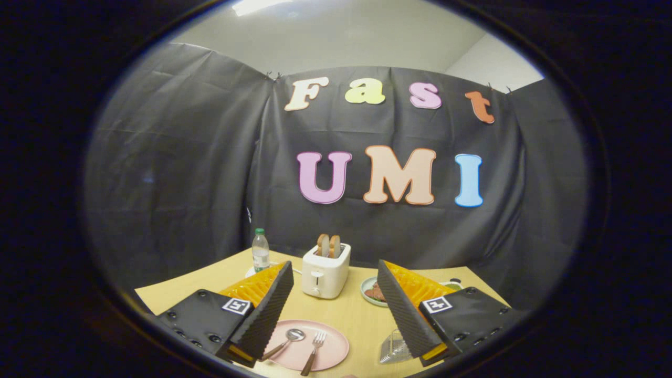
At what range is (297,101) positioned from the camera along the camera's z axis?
38.38 inches

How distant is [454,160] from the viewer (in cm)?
71.8

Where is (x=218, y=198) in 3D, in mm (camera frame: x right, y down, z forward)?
(-675, 15, 783)

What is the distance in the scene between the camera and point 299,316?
1.190 ft

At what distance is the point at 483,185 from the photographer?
66.3 cm

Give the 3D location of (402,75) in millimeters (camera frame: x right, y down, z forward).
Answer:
(408, -898, 796)

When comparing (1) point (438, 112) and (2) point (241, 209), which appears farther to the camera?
(2) point (241, 209)

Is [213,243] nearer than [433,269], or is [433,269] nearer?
[433,269]

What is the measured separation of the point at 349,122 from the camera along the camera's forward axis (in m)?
0.87

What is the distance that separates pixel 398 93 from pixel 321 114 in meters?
0.49

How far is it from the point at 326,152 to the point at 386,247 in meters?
0.64

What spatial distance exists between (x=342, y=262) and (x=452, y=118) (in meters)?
0.99

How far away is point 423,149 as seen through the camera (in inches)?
30.07

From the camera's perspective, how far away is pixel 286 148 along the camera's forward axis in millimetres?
948

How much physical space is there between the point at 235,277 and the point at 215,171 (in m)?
0.64

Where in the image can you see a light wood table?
(350,315)

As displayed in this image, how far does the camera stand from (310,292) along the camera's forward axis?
0.47 metres

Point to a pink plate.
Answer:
(336, 350)

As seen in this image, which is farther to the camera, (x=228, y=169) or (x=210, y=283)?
(x=228, y=169)
